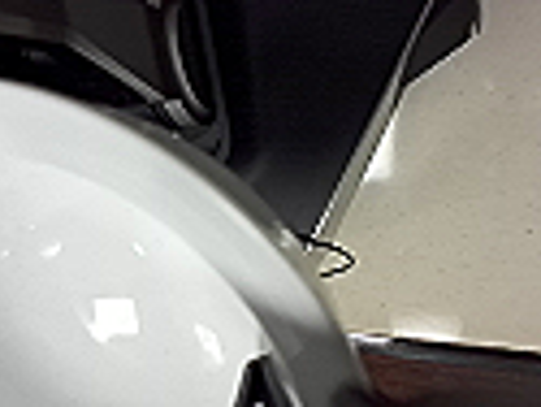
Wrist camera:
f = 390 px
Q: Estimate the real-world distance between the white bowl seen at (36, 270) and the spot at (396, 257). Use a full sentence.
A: The 3D distance between the white bowl seen at (36, 270) and the spot at (396, 257) comes to 67.4 centimeters.
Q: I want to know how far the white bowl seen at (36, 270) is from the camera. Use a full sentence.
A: From the look of it, the white bowl seen at (36, 270) is 13.4 centimeters from the camera.
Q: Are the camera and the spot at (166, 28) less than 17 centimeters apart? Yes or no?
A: no
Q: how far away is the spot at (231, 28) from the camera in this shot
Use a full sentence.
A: Along the camera's viewing axis, the spot at (231, 28) is 36.9 centimeters out.
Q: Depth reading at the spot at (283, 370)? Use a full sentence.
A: From the look of it, the spot at (283, 370) is 9.9 centimeters from the camera.
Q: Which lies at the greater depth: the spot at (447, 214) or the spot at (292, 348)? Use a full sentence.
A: Comparing the spot at (292, 348) and the spot at (447, 214), the more distant object is the spot at (447, 214).
